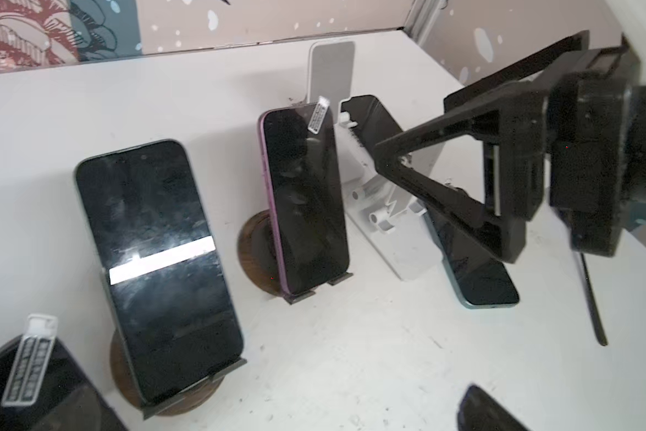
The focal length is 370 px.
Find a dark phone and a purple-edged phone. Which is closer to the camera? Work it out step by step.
Dark phone: at (173, 307), depth ~ 23.5 cm
Purple-edged phone: at (301, 169), depth ~ 30.6 cm
Depths: 23.5 < 30.6
Answer: dark phone
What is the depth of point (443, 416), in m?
0.31
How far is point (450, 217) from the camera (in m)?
0.18
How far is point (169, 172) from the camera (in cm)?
24.4
